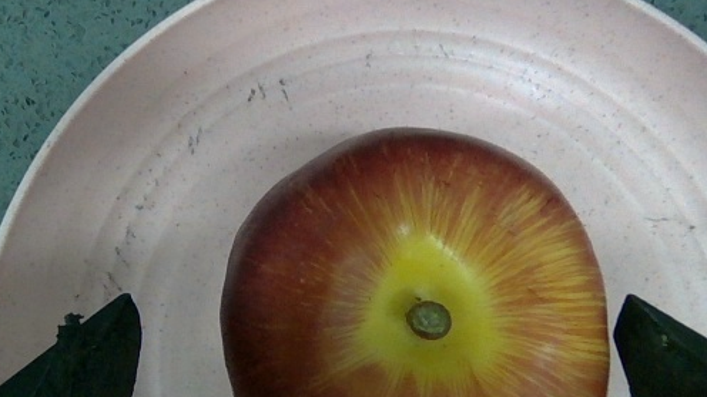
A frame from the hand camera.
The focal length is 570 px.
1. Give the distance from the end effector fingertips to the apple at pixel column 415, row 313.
My estimate: 1.3 cm.
